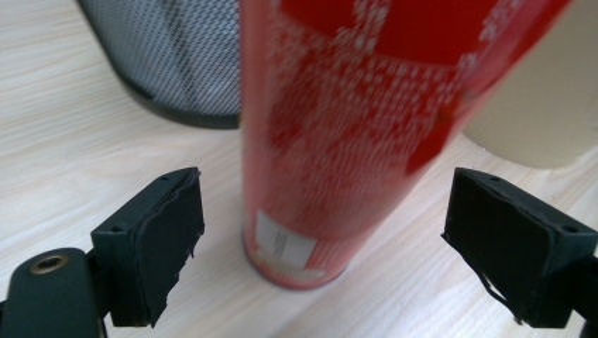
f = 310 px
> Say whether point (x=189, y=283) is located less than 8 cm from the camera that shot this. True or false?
False.
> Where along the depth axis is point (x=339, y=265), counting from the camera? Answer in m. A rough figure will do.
It's 0.15 m away.
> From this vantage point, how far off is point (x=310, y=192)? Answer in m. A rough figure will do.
That's 0.10 m.
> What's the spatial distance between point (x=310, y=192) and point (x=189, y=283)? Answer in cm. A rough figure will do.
About 11 cm.
